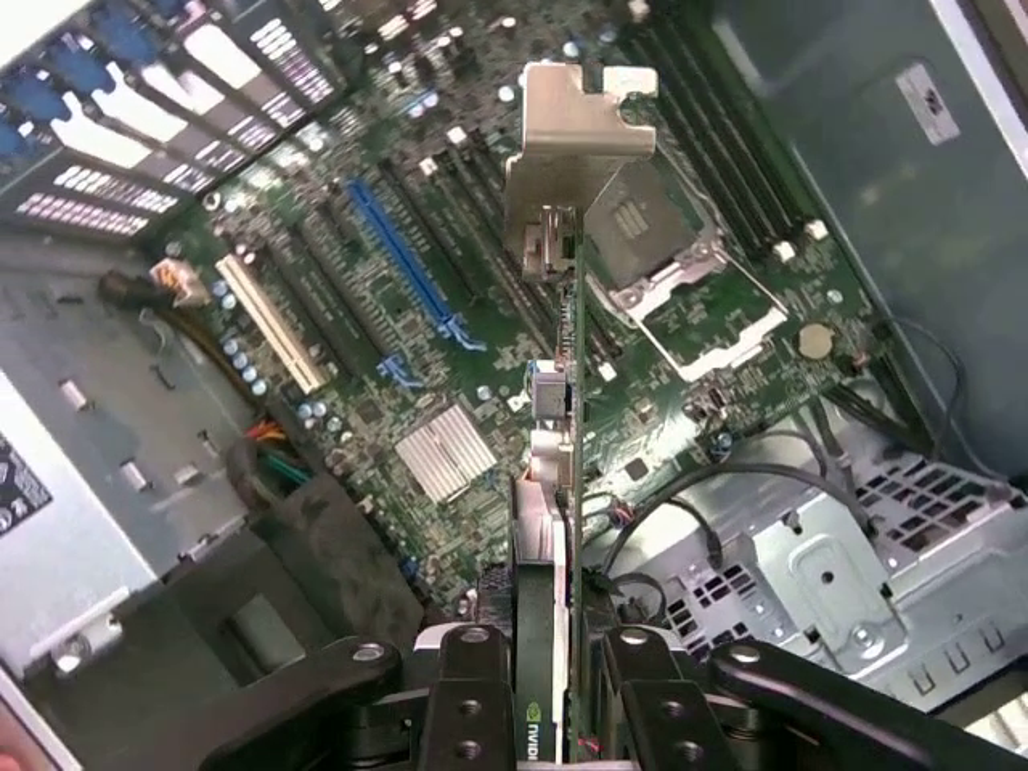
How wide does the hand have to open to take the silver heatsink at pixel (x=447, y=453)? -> Close to 1.7 inches.
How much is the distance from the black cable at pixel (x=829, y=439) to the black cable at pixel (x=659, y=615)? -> I'd say 5.8 inches.
